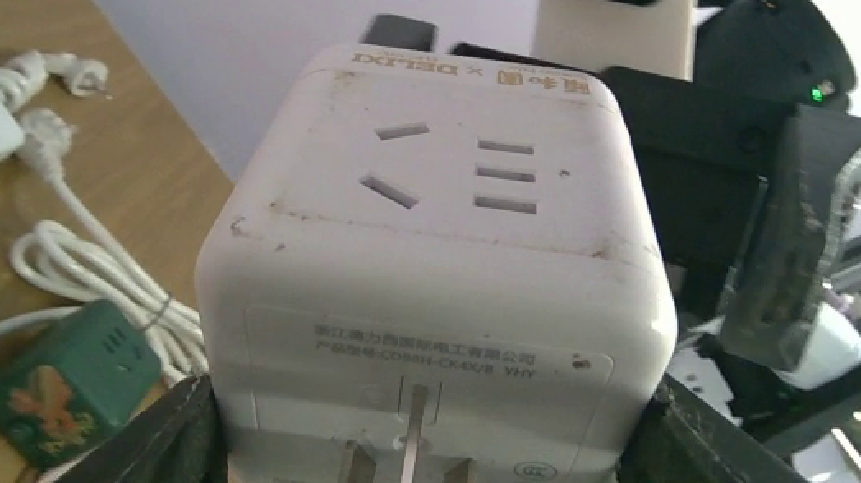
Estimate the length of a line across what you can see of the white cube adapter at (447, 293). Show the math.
Real span ≈ 5.5 cm
Edge pixels: (199, 262), (675, 322)
Apparent span = √((675 - 199)² + (322 - 262)²) = 480 px
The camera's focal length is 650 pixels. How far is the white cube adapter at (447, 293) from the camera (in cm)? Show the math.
Distance from the camera = focal length · real span / apparent span = 650 · 5.5 / 480 = 7.4 cm
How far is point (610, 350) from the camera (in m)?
0.07
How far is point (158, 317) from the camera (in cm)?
41.7
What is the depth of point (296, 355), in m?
0.08
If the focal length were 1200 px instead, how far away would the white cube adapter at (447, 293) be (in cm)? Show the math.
Distance from the camera = focal length · real span / apparent span = 1200 · 5.5 / 480 = 13.8 cm
